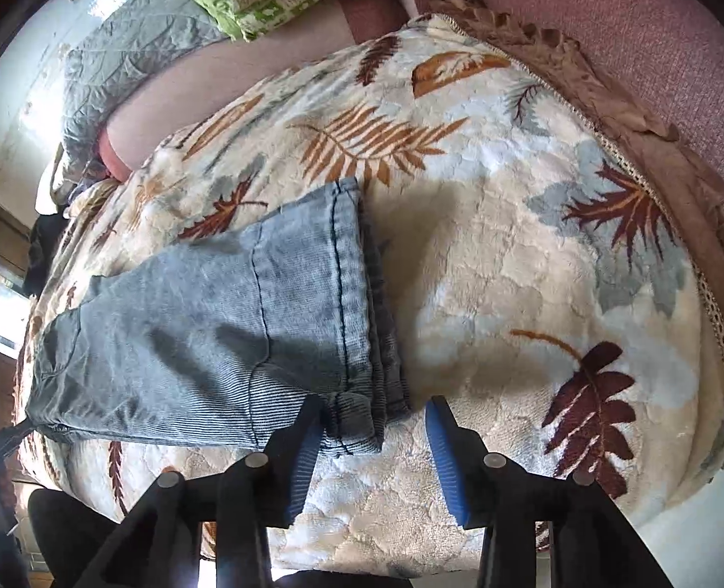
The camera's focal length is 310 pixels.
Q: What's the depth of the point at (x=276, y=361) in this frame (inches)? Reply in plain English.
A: Its depth is about 6.1 inches.
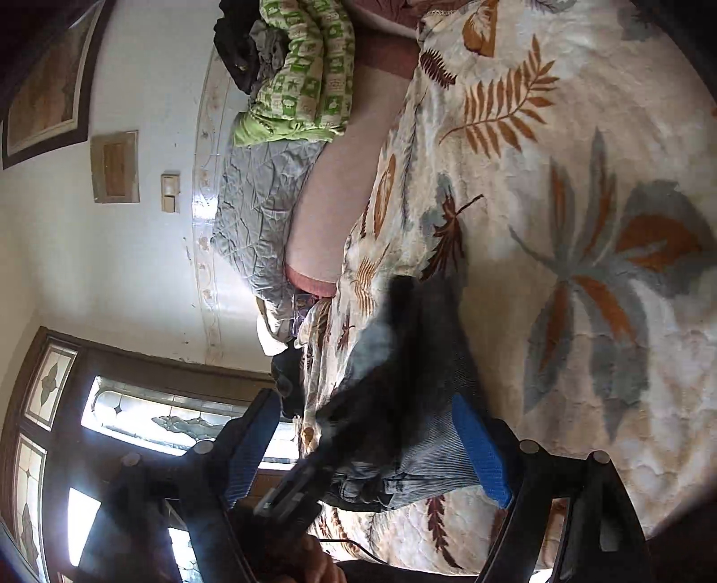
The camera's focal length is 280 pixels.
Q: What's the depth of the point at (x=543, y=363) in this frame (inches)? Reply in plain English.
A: Its depth is about 5.4 inches.
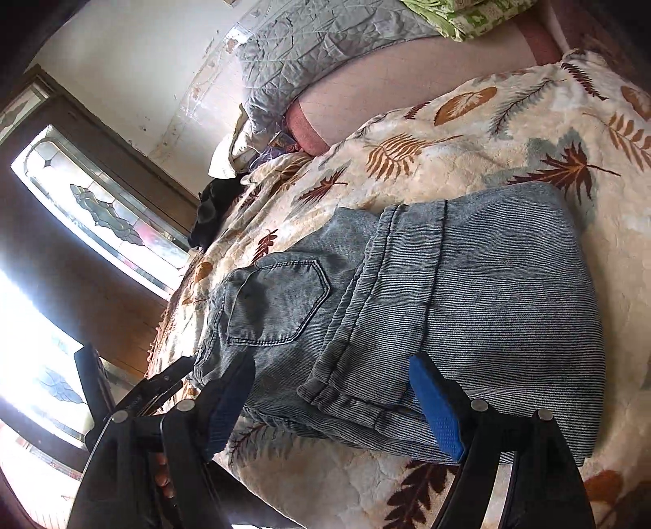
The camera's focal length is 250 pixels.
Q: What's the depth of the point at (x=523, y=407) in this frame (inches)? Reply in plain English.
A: Its depth is about 3.4 inches.
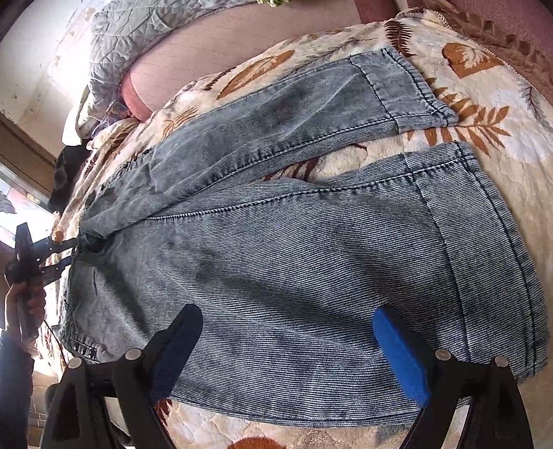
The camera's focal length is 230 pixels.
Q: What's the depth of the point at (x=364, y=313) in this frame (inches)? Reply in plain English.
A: Its depth is about 4.5 inches.
